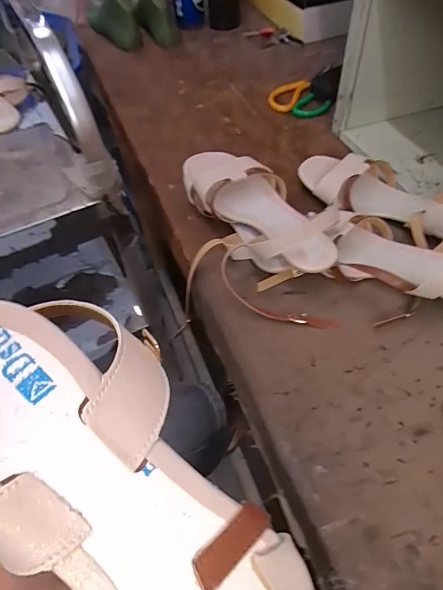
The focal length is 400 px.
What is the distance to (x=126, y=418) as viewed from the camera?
14.5cm

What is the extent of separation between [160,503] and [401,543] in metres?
0.245

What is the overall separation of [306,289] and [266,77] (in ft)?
1.782

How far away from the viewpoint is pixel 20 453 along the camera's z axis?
0.128 metres

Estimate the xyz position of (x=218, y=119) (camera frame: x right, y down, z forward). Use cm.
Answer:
(-0.4, -29.6, 68.9)

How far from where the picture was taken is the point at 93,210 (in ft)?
1.664

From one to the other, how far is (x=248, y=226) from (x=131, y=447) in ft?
1.206

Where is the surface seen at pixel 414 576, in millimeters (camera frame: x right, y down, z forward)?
(139, 203, 277)

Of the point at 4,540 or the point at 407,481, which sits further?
the point at 407,481

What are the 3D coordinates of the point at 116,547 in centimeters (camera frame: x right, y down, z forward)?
(-3.5, 8.6, 13.4)

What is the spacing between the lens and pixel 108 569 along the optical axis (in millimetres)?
131

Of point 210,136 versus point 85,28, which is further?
point 85,28

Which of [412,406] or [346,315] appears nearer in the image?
[412,406]

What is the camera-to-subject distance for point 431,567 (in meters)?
0.280

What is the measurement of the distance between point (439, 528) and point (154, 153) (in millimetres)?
585

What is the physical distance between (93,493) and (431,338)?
369mm

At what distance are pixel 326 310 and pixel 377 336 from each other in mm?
60

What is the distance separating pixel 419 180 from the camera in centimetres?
54.3

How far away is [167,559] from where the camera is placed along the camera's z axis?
0.137 m

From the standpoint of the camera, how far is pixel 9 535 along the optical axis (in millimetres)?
123

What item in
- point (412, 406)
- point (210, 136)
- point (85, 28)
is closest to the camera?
point (412, 406)

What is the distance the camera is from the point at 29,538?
0.125 m

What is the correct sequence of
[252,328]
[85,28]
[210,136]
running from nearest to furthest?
[252,328] < [210,136] < [85,28]
